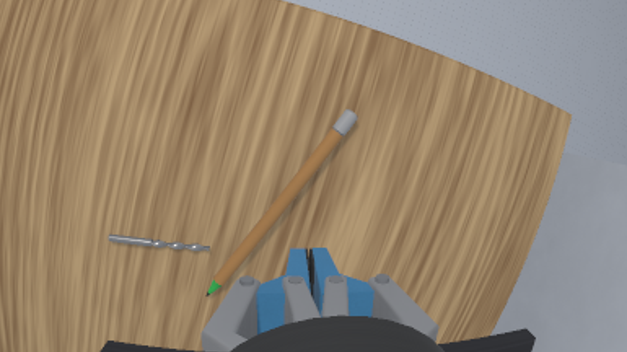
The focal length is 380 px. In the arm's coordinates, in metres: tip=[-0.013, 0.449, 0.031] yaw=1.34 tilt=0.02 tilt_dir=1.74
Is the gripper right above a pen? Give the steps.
Pen: pixel (284, 199)
Where the gripper would land: (298, 213)
Error right in the image ≈ -0.008 m
Error up in the image ≈ 0.011 m
Image right, in the arm's axes = (cos(yaw), sin(yaw)) = (cos(1.34), sin(1.34)) = (0.229, 0.973)
Image up, in the arm's axes = (-sin(yaw), cos(yaw)) = (-0.973, 0.229)
Move = error right × image right + error up × image up = -0.008 × (0.229, 0.973) + 0.011 × (-0.973, 0.229) = (-0.013, -0.005) m
New position = tip + move = (-0.013, 0.449) + (-0.013, -0.005) = (-0.026, 0.444) m
Distance to move = √((-0.013)² + (-0.005)²) = 0.014 m
Lined up (within 0.02 m)? 0.014 < 0.02, so yes
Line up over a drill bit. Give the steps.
Drill bit: pixel (155, 243)
Where the gripper would land: (298, 213)
Error right in the image ≈ -0.089 m
Error up in the image ≈ -0.021 m
Image right, in the arm's axes = (cos(yaw), sin(yaw)) = (cos(1.34), sin(1.34)) = (0.229, 0.973)
Image up, in the arm's axes = (-sin(yaw), cos(yaw)) = (-0.973, 0.229)
Move = error right × image right + error up × image up = -0.089 × (0.229, 0.973) + (-0.021) × (-0.973, 0.229) = (0.000, -0.091) m
New position = tip + move = (-0.013, 0.449) + (0.000, -0.091) = (-0.013, 0.358) m
Distance to move = √(0.000² + (-0.091)²) = 0.091 m
Lined up already (within 0.02 m)? 0.091 ≥ 0.02, so no
